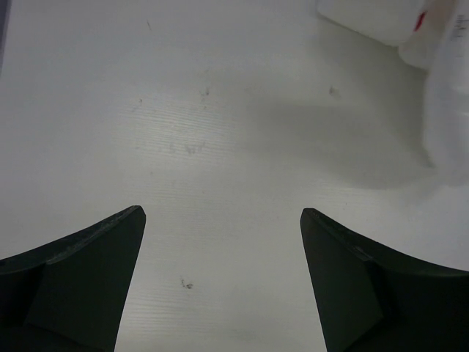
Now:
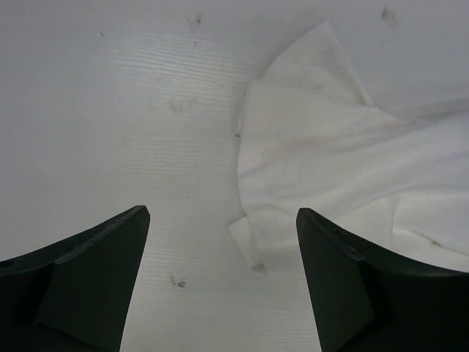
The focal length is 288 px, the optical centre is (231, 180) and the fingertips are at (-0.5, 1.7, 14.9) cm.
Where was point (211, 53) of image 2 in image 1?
[216, 114]
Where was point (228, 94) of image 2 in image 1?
[228, 141]
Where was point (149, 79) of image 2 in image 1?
[172, 130]
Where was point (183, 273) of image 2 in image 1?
[191, 277]
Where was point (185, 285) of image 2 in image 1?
[192, 287]
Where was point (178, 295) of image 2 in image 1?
[186, 295]
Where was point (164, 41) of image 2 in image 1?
[183, 105]
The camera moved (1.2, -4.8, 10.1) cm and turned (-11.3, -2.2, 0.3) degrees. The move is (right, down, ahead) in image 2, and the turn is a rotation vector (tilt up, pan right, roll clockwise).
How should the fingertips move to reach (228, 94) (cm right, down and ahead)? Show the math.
Match in image 1: (228, 141)
Lens distortion: small
Corrected for the turn = (228, 141) rotated by (11.3, 2.2, -0.3) degrees = (239, 81)
Parallax in y = 81 - 94 = -13 px
Pixels from centre = 81 - 180 = -99 px
Depth = (focal length * move down - pixels from centre * move ahead) / parallax = (288 * (-4.8) - (-99) * 10.1) / (-13) = (-1382.4 - (-999.9)) / (-13) = -382.5 / (-13) = 29.4 cm
Right of the camera = (x - centre x) * depth / focal length = (228 - 231) * 29.4 / 288 = -0.3 cm
Down from the camera = (y - centre y) * depth / focal length = (94 - 180) * 29.4 / 288 = -8.8 cm
From the fingertips = (right, down, depth) - fingertips = (-0.3, -8.8, 29.4) - (-0.5, 1.7, 14.9) = (0.2, -10.5, 14.5) cm
Would closing now pinch that exact spot? no
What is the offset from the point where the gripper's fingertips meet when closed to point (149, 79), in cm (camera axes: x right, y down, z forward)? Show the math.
Match in image 1: (172, 130)
Lens distortion: small
Corrected for the turn = (172, 130) rotated by (11.3, 2.2, -0.3) degrees = (180, 70)
Parallax in x = 180 - 149 = 31 px
Pixels from centre = 180 - 231 = -51 px
Depth = (focal length * move right - pixels from centre * move ahead) / parallax = (288 * 1.2 - (-51) * 10.1) / 31 = (345.6 - (-515.1)) / 31 = 860.7 / 31 = 27.8 cm
Right of the camera = (x - centre x) * depth / focal length = (149 - 231) * 27.8 / 288 = -7.9 cm
Down from the camera = (y - centre y) * depth / focal length = (79 - 180) * 27.8 / 288 = -9.7 cm
From the fingertips = (right, down, depth) - fingertips = (-7.9, -9.7, 27.8) - (-0.5, 1.7, 14.9) = (-7.4, -11.4, 12.9) cm
Would closing now pinch that exact spot? no
